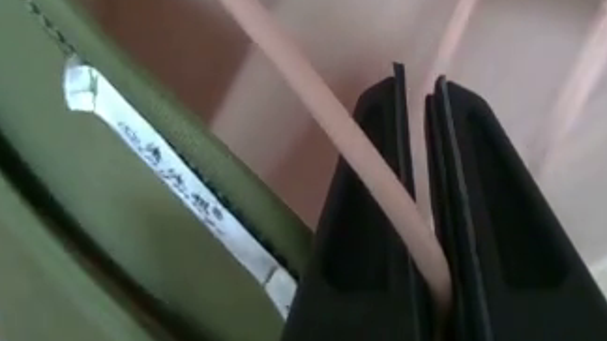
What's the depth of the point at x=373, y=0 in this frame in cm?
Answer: roughly 40.7 cm
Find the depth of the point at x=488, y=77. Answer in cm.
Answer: roughly 45.5 cm
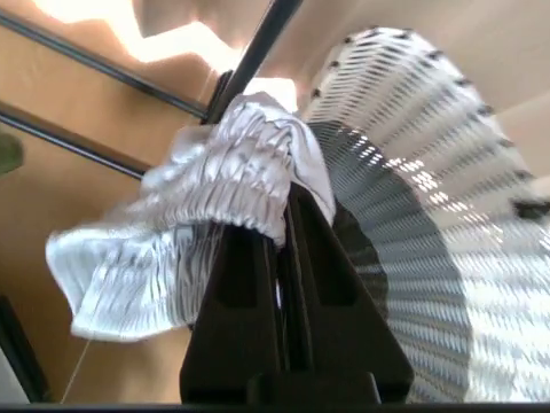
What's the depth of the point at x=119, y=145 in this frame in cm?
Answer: roughly 66.7 cm
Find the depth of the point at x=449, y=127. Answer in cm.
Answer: roughly 46.1 cm
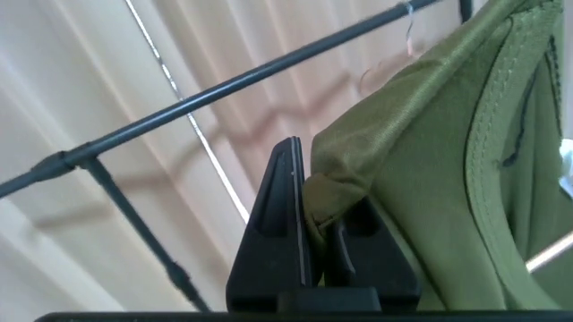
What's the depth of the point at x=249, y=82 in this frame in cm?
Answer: roughly 49.8 cm
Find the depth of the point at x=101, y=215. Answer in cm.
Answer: roughly 70.4 cm
